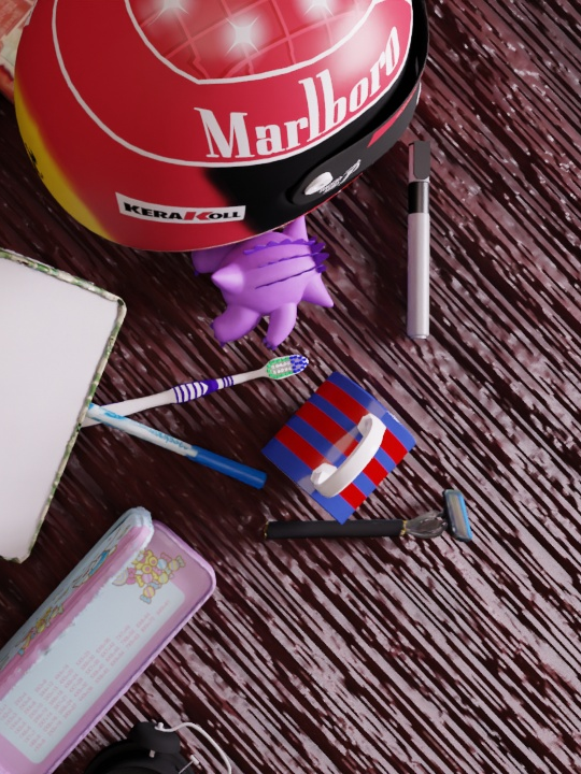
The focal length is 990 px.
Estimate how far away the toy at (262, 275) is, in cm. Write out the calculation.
Endpoints: (211, 327), (326, 289)
Real span ≈ 8.5 cm
Span in pixels = √((326 - 211)² + (327 - 289)²) = 121 px
Distance from the camera = focal length · real span / span in pixels = 990 · 8.5 / 121 = 69.5 cm
